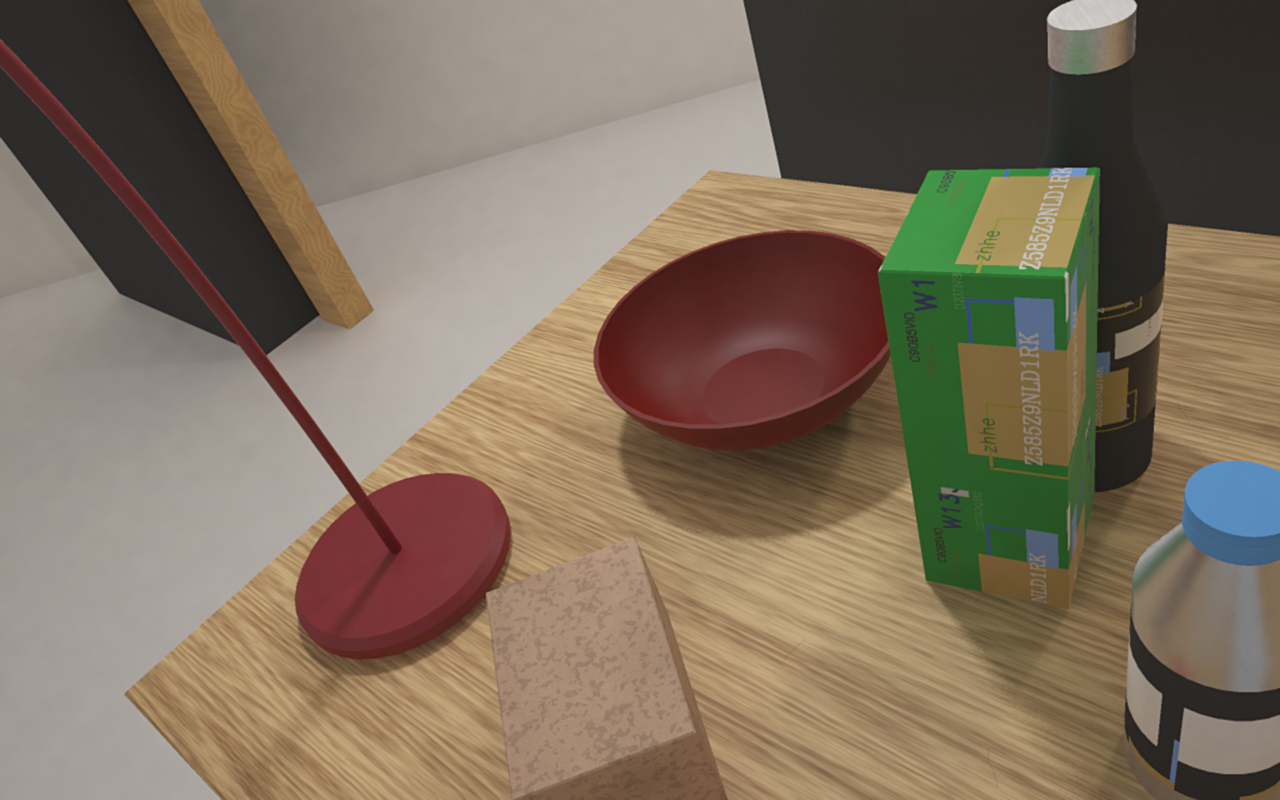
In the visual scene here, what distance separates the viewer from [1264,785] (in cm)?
33.5

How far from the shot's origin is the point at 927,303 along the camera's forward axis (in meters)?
0.353

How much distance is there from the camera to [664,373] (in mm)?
623

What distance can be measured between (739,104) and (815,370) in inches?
82.72

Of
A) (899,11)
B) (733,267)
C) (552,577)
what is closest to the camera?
(552,577)

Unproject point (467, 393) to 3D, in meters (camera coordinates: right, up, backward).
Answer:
(-0.126, 0.005, -0.699)

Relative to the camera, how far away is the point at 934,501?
42.5 cm

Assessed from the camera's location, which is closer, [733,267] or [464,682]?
[464,682]

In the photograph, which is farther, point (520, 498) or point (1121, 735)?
point (520, 498)

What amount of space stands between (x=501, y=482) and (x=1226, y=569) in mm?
421

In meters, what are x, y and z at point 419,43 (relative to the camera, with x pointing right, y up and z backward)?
(-0.588, 0.950, -2.556)

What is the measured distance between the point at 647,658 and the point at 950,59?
1.885 ft

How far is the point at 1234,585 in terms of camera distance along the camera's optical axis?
0.934ft

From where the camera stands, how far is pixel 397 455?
2.187ft

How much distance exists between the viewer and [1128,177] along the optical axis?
381 millimetres

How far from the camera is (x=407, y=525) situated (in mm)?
580

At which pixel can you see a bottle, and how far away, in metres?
[1209,644], 0.293 metres

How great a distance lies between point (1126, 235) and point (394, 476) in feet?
1.519
